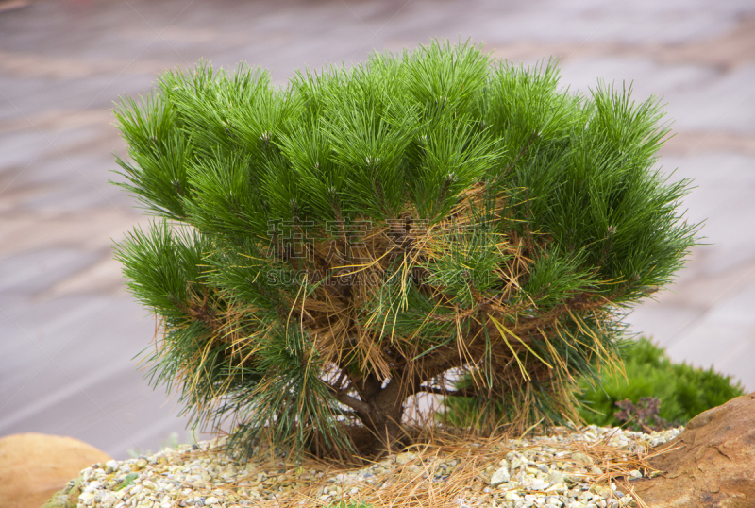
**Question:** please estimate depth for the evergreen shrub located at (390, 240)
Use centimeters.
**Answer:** 83.6 centimeters

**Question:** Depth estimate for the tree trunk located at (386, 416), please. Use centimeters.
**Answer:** 99.5 centimeters

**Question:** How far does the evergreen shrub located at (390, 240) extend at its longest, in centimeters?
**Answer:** 60.1 centimeters

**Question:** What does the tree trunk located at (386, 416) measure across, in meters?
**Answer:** 0.047 meters

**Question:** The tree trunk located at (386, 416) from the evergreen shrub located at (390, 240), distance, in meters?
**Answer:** 0.262 meters

